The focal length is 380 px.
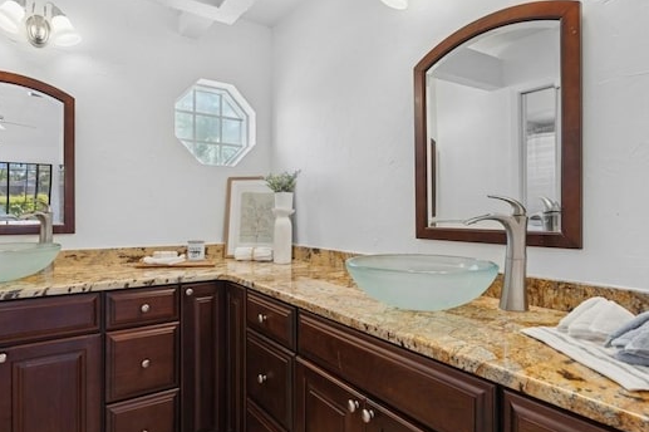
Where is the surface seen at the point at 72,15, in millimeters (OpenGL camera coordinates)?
(-1381, 1095, -1983)

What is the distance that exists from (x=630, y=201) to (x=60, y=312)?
1.99 m

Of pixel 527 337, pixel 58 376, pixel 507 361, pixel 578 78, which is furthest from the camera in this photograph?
pixel 58 376

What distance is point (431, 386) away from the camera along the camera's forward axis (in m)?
0.92

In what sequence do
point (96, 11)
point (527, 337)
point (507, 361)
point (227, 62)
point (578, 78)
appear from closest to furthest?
point (507, 361), point (527, 337), point (578, 78), point (96, 11), point (227, 62)

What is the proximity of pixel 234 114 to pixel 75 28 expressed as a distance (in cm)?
102

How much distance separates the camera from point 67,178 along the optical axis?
1953 mm

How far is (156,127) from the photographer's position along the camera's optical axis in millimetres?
2253

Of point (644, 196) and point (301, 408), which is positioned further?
point (301, 408)

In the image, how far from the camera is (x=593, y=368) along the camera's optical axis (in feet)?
2.56

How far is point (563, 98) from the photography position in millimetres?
1241

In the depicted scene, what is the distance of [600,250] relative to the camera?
1.18m

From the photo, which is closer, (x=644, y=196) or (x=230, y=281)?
(x=644, y=196)

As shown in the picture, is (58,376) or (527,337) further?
(58,376)

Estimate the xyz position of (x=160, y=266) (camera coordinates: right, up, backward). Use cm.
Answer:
(-89, -28, -201)

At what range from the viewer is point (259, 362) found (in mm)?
1625

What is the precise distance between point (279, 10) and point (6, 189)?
1.90 meters

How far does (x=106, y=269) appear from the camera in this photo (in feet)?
6.26

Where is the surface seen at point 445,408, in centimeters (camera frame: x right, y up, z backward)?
(27, -44, -89)

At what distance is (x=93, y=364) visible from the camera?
155 cm

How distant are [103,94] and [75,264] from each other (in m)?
0.96

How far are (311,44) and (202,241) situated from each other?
1371 millimetres

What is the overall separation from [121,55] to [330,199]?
4.83 feet
